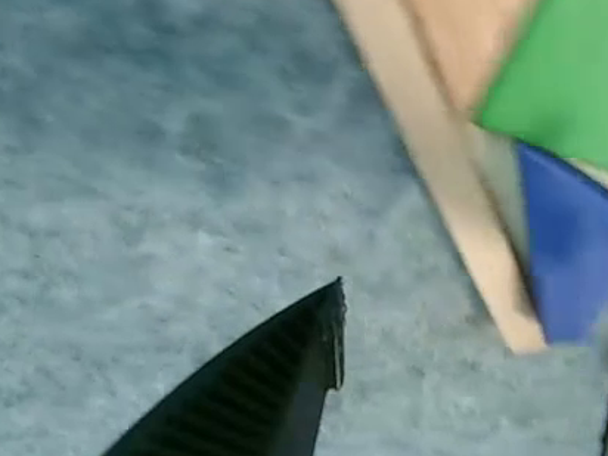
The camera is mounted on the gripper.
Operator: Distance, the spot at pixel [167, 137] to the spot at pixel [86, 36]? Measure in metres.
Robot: around 0.025 metres
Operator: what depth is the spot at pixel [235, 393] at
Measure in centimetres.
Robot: around 10.2 centimetres
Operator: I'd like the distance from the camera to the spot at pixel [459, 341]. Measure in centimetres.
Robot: around 16.7 centimetres
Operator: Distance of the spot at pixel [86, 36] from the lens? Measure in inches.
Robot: around 5.3 inches
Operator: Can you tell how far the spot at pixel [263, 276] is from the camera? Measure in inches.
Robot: around 6.4 inches
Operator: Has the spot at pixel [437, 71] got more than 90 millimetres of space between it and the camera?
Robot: yes
